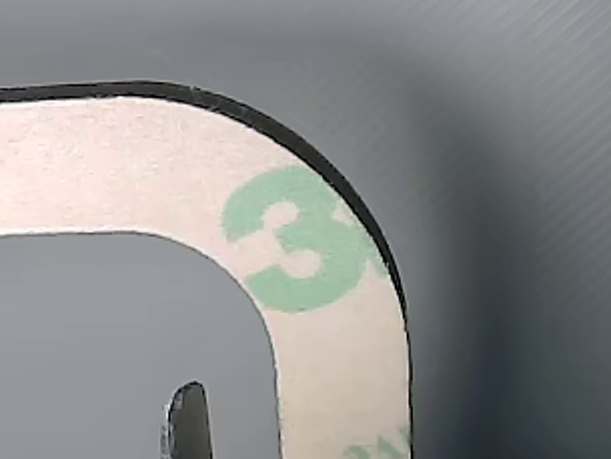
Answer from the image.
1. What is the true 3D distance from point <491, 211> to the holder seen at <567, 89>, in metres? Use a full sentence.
The vector from point <491, 211> to the holder seen at <567, 89> has a length of 0.015 metres.
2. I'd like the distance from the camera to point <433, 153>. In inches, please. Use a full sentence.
Measured from the camera, point <433, 153> is 5.5 inches away.
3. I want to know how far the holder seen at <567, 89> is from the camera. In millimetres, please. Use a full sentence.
The depth of the holder seen at <567, 89> is 134 millimetres.
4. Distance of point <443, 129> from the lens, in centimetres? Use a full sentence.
The camera sees point <443, 129> at a depth of 13.8 centimetres.
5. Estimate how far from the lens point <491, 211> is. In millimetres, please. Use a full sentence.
The z-distance from the camera to point <491, 211> is 140 millimetres.
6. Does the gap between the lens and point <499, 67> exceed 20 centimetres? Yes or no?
No
